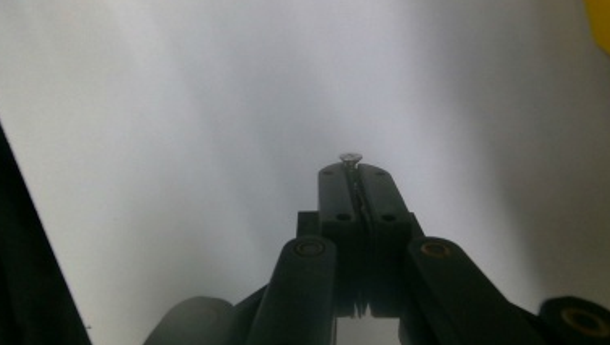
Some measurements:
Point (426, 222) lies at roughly 16.4 cm from the camera.
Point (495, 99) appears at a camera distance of 15.2 cm.
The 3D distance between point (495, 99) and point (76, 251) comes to 22.6 cm.
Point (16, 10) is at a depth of 18.1 cm.
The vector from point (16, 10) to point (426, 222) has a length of 22.8 cm.
